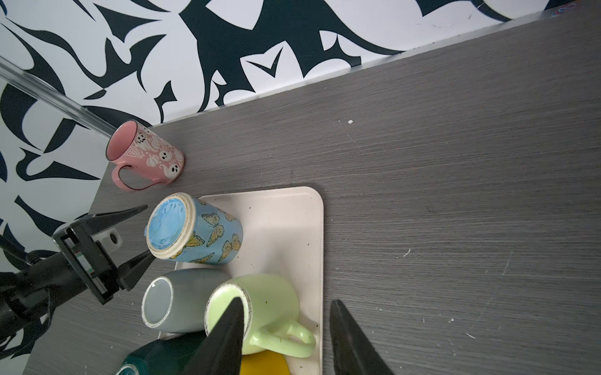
Would pulling the pink ghost-patterned ceramic mug at 138,150 to the left bring it closer to the centre of the photo?
(A) yes
(B) no

B

If two balls were rolled at equal speed straight from the camera, one to the pink ghost-patterned ceramic mug at 138,150 and one to the grey ceramic mug at 178,293, which object would be hit later, the grey ceramic mug at 178,293 or the pink ghost-patterned ceramic mug at 138,150?
(A) the grey ceramic mug
(B) the pink ghost-patterned ceramic mug

B

If a flash went off at the camera, which object would its light reach first, the pink ghost-patterned ceramic mug at 138,150 or the grey ceramic mug at 178,293?
(A) the grey ceramic mug
(B) the pink ghost-patterned ceramic mug

A

If the image were displayed upside down on a monitor, which of the pink ghost-patterned ceramic mug at 138,150 or the grey ceramic mug at 178,293 would a viewer see further down the screen?
(A) the grey ceramic mug
(B) the pink ghost-patterned ceramic mug

B

Would the pink ghost-patterned ceramic mug at 138,150 be on the right or left hand side of a person facing the camera head-on?
(A) right
(B) left

A

